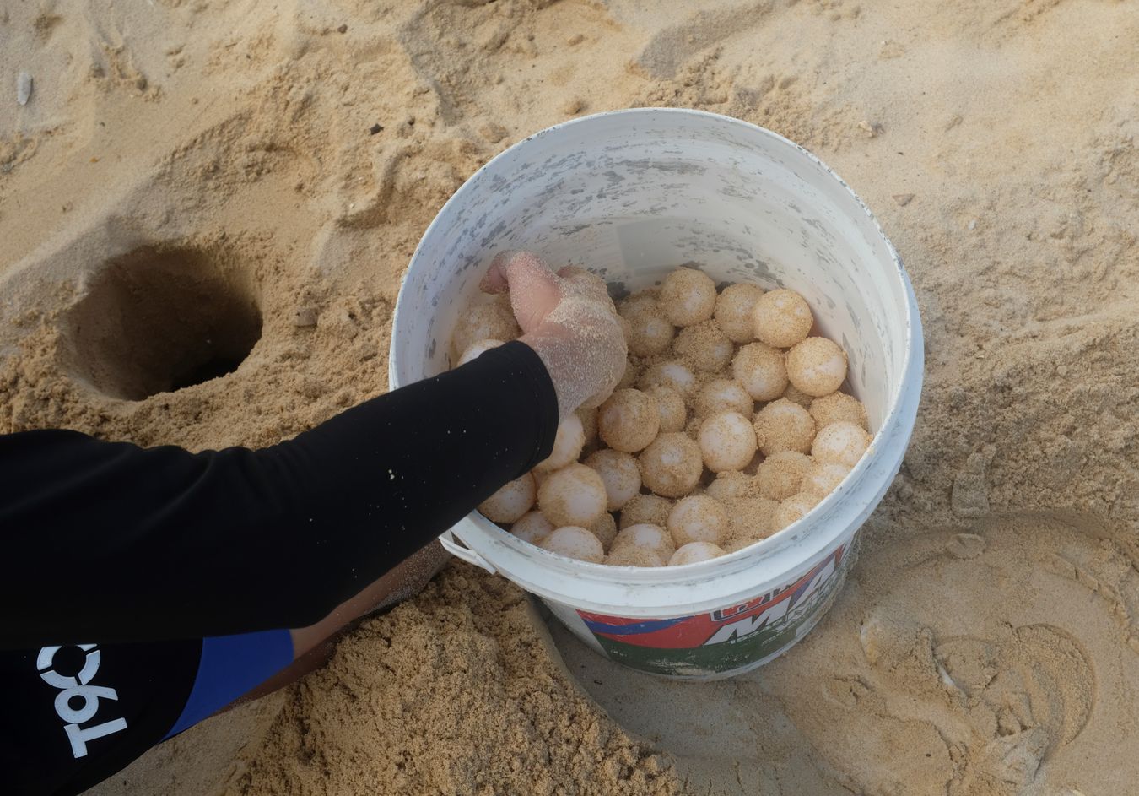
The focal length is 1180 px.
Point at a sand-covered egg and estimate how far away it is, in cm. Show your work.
Position in the image: (573, 496)
Edges: (537, 496), (606, 495)
Apparent size = sqrt((606 - 537)**2 + (496 - 495)**2) = 69 px
True size ~ 4.3 cm
Distance = focal length * true size / apparent size = 1180 * 4.3 / 69 = 73.5 cm
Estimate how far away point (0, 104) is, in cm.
106.9
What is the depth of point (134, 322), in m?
0.981
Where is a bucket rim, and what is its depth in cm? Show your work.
Position in the image: (762, 549)
Edges: (530, 134), (790, 571)
Apparent size = sqrt((790 - 530)**2 + (571 - 134)**2) = 508 px
True size ~ 27.3 cm
Distance = focal length * true size / apparent size = 1180 * 27.3 / 508 = 63.4 cm
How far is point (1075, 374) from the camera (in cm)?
82.3
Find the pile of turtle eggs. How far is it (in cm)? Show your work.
Position in the image: (688, 428)
Edges: (480, 507), (845, 370)
Apparent size = sqrt((845 - 480)**2 + (507 - 370)**2) = 390 px
True size ~ 26.4 cm
Distance = focal length * true size / apparent size = 1180 * 26.4 / 390 = 79.9 cm
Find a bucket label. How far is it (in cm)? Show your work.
Position in the image: (721, 628)
Edges: (609, 657), (833, 598)
Apparent size = sqrt((833 - 609)**2 + (657 - 598)**2) = 232 px
True size ~ 14.4 cm
Distance = focal length * true size / apparent size = 1180 * 14.4 / 232 = 73.2 cm
